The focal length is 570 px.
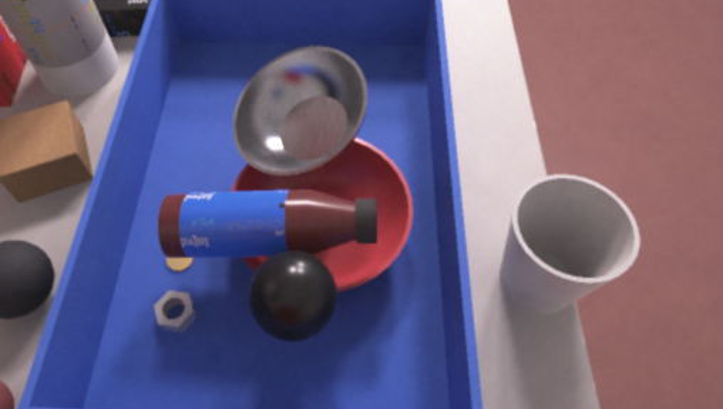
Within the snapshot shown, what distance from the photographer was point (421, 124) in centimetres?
51.7

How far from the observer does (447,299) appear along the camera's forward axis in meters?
0.408

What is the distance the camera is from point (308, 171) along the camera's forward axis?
0.399m

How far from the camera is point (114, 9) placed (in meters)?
0.540

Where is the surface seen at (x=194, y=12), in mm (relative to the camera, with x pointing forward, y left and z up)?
(529, 162, 186)

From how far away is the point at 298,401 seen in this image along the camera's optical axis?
392 mm

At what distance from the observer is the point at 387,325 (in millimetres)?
421

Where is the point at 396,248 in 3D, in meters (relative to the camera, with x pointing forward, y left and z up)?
(0.412, -0.024, -0.031)

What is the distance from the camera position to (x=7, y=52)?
0.512 m

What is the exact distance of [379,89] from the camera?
0.538 metres

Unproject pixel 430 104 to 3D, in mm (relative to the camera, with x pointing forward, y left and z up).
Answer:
(515, -62, 90)

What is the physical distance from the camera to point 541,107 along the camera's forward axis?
1.671 m
